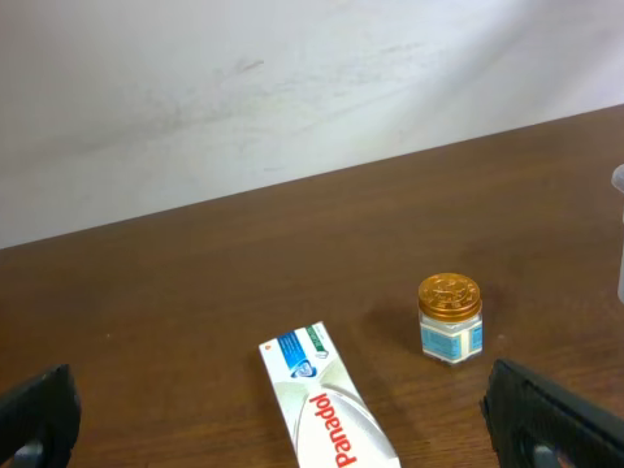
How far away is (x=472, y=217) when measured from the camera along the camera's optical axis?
44.9 cm

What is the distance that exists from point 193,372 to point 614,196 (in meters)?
0.43

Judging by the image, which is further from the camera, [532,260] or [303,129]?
[303,129]

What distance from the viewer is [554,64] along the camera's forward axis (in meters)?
0.58

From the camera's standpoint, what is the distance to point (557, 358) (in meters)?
0.29

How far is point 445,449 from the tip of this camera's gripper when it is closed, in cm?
19.8

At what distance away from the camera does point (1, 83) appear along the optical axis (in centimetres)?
54.4

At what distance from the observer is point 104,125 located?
0.58 meters

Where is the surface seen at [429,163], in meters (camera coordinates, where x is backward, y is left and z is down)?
(-0.586, -0.159, -0.096)

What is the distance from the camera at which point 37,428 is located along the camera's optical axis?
7.6cm

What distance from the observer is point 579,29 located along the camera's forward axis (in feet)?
1.84

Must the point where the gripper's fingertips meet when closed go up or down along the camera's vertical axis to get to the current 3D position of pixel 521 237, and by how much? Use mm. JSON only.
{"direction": "up", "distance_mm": 31}

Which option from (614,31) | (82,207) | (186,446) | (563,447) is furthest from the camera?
(82,207)

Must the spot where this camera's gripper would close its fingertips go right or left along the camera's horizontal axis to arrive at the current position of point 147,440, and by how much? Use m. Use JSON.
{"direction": "left", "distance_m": 0.111}

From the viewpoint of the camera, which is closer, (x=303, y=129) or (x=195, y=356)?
(x=195, y=356)

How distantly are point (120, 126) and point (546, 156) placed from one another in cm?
56.2

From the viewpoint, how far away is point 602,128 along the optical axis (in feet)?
1.85

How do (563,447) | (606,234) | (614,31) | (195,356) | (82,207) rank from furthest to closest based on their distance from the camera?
(82,207) > (614,31) > (606,234) > (195,356) > (563,447)

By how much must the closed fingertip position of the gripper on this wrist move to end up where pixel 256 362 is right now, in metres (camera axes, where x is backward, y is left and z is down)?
(-0.243, 0.038, 0.069)

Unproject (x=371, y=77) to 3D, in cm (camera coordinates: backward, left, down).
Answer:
(-57.3, -7.8, -21.0)

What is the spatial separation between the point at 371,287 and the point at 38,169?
53.1 cm

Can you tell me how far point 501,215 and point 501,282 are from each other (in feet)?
0.36

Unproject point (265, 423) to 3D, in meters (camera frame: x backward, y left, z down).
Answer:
(-0.287, 0.032, 0.130)

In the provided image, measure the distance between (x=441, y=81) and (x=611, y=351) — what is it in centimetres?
41.1

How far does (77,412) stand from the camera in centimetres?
9.3

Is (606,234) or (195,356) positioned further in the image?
(606,234)

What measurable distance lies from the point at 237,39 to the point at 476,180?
0.35 m
